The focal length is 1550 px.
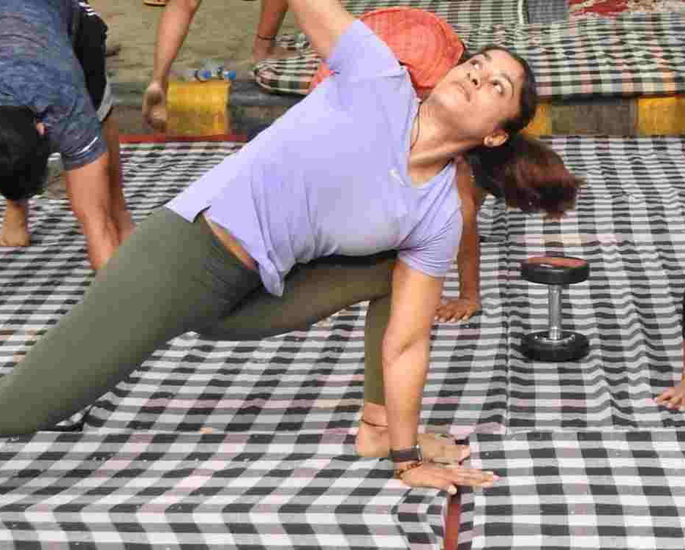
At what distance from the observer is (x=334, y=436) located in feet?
11.4

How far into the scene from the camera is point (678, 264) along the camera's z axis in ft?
14.6

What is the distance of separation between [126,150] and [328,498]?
3.02 meters

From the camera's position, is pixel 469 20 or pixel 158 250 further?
pixel 469 20

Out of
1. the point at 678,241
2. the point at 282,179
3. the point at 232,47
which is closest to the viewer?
the point at 282,179

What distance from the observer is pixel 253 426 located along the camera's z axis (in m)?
3.55

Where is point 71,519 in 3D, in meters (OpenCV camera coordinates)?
(-0.53, 0.47, 3.04)

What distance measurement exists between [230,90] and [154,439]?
9.20 ft

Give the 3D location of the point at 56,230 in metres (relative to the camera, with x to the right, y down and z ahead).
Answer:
(-0.92, -0.14, 5.03)

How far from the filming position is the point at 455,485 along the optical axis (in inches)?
123

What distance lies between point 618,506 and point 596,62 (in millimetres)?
3214

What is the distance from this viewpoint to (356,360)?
3.91m

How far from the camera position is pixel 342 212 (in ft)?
9.71

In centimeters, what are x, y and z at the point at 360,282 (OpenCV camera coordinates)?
(4, 1, 317)

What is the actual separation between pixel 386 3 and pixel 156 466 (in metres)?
4.18

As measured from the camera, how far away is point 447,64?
3446 mm

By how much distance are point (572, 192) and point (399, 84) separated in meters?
0.40

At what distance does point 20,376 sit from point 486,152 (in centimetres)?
99

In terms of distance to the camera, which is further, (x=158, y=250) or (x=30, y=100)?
(x=30, y=100)

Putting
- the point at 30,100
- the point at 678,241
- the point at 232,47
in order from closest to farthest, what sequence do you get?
1. the point at 30,100
2. the point at 678,241
3. the point at 232,47

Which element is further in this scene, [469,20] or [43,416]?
[469,20]

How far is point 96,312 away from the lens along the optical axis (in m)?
2.94

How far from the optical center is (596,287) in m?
4.35
